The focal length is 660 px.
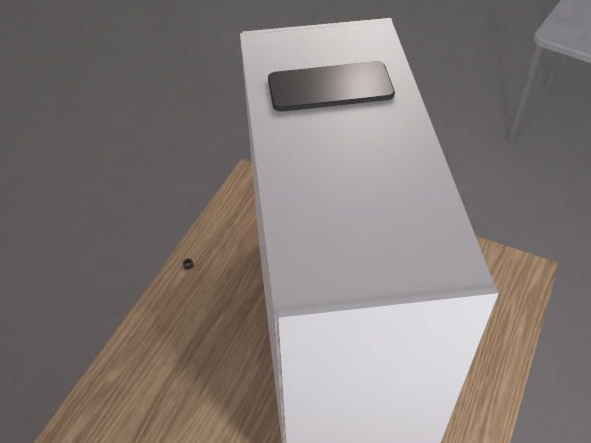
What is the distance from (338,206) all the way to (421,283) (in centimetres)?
13.0

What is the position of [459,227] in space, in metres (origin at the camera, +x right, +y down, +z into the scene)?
(0.174, 0.006, 0.712)

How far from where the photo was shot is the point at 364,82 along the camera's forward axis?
33.81 inches

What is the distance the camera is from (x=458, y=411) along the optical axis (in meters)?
1.102

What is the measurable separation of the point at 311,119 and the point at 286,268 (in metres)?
0.231

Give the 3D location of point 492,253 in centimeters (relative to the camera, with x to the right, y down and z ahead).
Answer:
(38.5, 6.2, 130.9)

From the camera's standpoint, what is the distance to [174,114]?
2.637 metres

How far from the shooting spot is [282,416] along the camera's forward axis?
0.825 metres

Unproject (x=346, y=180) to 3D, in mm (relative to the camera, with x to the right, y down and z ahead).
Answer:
(58, -47, 758)

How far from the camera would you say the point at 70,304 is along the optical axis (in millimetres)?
2064

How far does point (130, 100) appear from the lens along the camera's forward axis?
2.698 meters

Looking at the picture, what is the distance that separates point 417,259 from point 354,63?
0.324m

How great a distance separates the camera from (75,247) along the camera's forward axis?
2.209m

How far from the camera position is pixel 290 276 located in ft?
2.210

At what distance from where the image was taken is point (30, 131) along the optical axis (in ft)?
8.487
